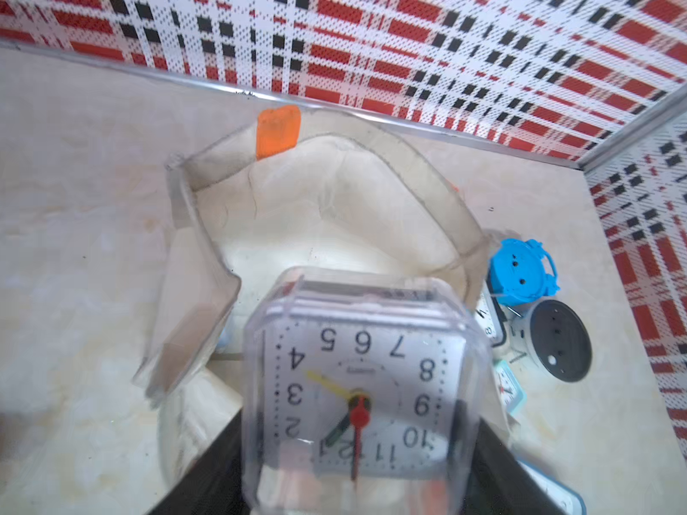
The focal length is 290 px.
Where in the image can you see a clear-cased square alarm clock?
(360, 383)

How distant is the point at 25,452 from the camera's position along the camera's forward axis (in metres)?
0.293

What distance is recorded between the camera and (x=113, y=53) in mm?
480

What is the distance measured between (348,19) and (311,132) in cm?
31.8

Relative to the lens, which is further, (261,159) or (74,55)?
(74,55)

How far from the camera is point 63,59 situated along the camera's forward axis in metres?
0.460

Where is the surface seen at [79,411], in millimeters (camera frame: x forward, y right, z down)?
(312, -275, 151)

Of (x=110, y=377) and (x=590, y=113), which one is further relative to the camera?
(x=590, y=113)

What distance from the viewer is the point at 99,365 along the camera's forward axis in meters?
0.329

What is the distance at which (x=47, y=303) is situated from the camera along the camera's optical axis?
0.336m

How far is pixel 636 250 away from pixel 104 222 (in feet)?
3.254

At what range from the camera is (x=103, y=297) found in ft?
1.154

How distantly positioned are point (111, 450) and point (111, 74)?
49.1 centimetres

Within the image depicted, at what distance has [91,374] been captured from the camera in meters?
0.325

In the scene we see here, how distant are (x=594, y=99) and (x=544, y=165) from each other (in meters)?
0.141

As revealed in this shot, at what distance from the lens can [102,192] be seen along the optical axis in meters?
0.392

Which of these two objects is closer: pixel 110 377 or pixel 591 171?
pixel 110 377

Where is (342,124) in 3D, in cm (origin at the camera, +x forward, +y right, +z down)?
(25.8, 0.0, -11.2)
